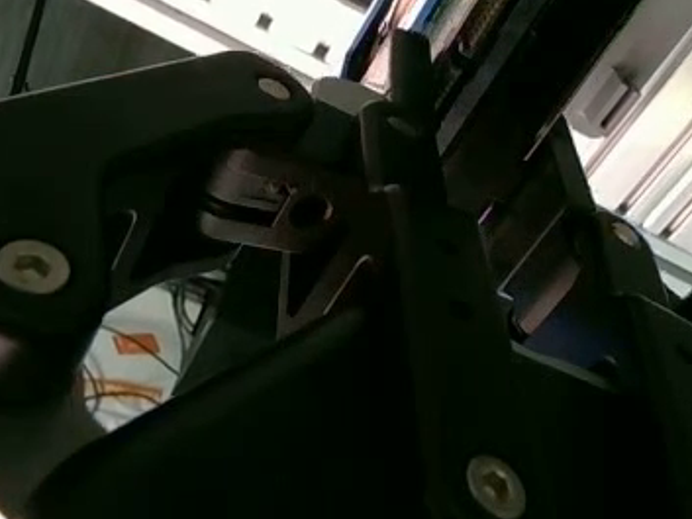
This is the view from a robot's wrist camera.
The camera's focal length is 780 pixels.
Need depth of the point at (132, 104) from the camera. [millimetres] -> 96 mm
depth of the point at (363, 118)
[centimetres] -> 11.5 cm
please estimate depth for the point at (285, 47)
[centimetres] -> 48.8 cm
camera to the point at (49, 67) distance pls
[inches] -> 56.1 in
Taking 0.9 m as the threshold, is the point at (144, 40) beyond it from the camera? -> yes
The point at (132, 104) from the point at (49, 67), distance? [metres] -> 1.463 m
